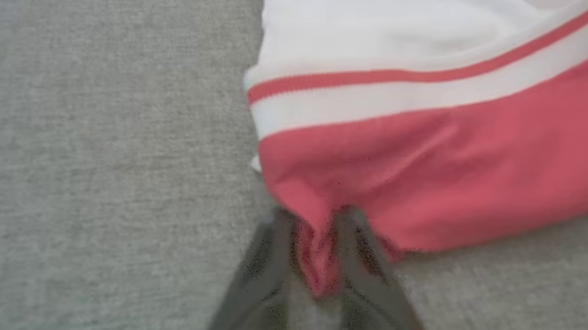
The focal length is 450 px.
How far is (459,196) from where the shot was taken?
0.102m

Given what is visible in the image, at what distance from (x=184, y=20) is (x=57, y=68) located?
4.4cm

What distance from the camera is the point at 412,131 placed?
0.102 m

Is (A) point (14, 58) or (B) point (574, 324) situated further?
(A) point (14, 58)

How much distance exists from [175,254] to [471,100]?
82 millimetres

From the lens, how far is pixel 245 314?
0.235ft

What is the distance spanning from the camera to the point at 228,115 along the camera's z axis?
0.406 feet

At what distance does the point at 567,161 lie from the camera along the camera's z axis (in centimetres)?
10.7

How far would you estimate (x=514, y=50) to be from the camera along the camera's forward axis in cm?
12.5

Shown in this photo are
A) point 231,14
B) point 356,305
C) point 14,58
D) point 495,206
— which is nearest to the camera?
point 356,305

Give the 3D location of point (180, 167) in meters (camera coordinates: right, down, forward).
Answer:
(-0.028, 0.001, 0.110)

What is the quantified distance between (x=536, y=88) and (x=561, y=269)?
0.164ft

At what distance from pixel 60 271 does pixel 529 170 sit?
0.350 feet

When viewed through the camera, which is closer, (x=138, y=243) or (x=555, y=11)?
(x=138, y=243)

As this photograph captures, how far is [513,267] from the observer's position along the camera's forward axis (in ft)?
0.331

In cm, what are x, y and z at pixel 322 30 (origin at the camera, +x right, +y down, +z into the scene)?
(0.8, -3.8, 12.6)

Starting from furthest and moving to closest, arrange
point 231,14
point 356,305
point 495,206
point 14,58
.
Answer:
point 231,14 > point 14,58 > point 495,206 > point 356,305

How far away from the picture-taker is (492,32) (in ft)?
0.431

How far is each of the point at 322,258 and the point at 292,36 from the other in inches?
2.50

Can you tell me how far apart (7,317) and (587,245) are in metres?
0.129

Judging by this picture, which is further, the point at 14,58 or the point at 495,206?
the point at 14,58

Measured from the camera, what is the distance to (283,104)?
0.101 m

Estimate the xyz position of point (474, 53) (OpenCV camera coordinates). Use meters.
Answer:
(0.050, -0.031, 0.123)
